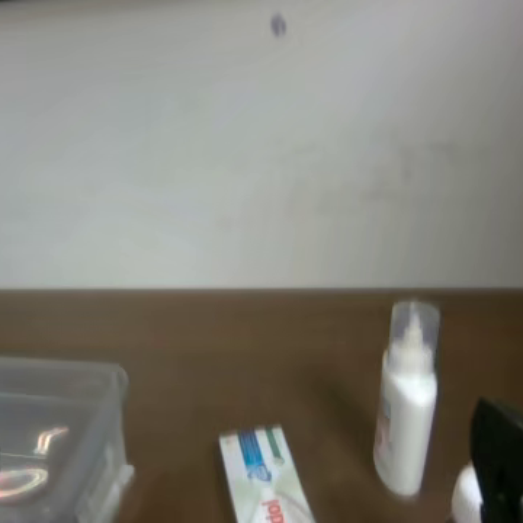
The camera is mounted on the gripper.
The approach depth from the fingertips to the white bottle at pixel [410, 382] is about 180 mm.
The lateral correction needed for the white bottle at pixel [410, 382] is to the right.
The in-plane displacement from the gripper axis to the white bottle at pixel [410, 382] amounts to 134 mm to the right and 133 mm down.
